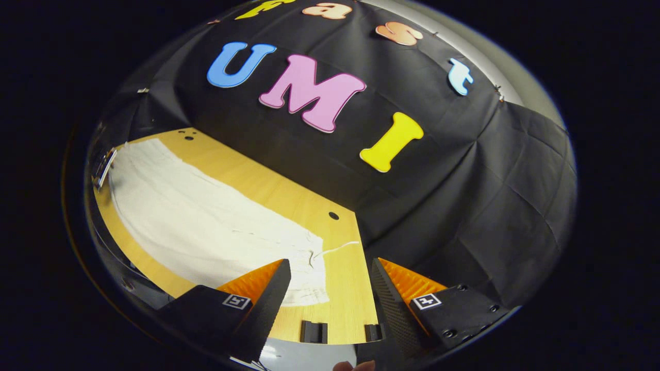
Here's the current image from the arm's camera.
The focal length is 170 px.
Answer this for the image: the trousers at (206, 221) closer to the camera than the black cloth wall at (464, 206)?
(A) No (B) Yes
(B)
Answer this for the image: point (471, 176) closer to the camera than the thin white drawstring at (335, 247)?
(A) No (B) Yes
(A)
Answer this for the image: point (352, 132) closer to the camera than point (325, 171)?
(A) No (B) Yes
(B)
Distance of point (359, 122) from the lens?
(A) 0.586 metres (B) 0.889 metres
(A)
